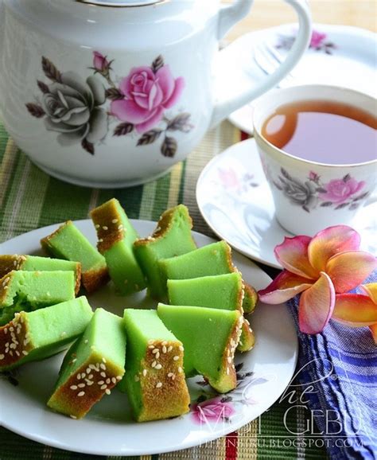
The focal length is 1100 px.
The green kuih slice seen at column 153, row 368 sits 47.2 cm from the camera.
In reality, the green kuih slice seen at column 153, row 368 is 2.5 cm wide.
